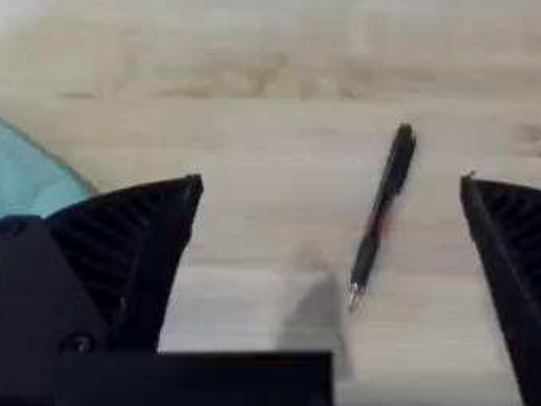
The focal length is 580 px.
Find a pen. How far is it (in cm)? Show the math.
Location: (402, 151)
Edges: (350, 311), (410, 126)
Span in the image = sqrt((410 - 350)^2 + (311 - 126)^2) = 194 px
True span ≈ 14.3 cm
Depth = focal length * true span / span in the image = 580 * 14.3 / 194 = 42.8 cm
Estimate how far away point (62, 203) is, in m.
0.382
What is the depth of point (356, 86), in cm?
47.2
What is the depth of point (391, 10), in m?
0.504
